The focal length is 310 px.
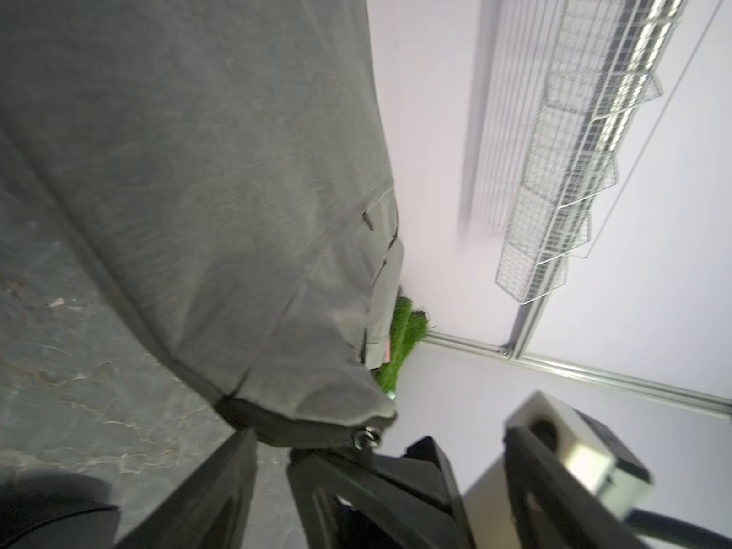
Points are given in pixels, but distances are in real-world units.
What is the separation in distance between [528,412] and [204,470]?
12.6 centimetres

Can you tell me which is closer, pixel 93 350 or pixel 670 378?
pixel 93 350

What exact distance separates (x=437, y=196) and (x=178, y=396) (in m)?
0.58

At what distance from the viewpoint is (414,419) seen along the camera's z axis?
36.00 inches

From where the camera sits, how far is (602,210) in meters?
0.56

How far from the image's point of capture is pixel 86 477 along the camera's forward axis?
0.637 feet

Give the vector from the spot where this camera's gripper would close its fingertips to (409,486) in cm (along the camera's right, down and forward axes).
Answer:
(1.6, 3.7, 3.8)

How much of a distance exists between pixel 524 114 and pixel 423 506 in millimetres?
571

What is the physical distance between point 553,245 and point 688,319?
0.37m

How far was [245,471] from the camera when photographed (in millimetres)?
90

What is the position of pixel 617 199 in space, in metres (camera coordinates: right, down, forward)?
(0.449, -0.125, 0.534)

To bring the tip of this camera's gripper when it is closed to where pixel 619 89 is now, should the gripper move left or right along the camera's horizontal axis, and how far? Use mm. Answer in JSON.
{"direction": "right", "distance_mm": 351}

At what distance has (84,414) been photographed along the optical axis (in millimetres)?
188

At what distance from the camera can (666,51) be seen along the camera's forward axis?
0.38m

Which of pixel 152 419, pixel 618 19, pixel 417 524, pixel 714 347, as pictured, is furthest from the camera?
pixel 714 347

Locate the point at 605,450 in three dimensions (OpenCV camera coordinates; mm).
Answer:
(84, 58, 106)

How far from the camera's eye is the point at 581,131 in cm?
48.1

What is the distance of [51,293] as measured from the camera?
163mm

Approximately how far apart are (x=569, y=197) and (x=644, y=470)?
21.91 inches

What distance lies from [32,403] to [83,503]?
0.07 m

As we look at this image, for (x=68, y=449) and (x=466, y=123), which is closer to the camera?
(x=68, y=449)

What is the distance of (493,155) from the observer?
0.57 metres

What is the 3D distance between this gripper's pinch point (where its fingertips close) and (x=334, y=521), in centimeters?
6.4

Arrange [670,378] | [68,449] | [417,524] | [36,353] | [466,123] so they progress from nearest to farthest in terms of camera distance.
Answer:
1. [417,524]
2. [36,353]
3. [68,449]
4. [466,123]
5. [670,378]

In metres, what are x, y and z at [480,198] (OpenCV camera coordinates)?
(0.245, -0.152, 0.647)

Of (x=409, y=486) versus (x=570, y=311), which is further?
(x=570, y=311)

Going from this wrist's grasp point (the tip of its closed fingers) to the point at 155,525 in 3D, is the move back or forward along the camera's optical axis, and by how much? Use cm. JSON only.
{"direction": "back", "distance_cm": 3.4}
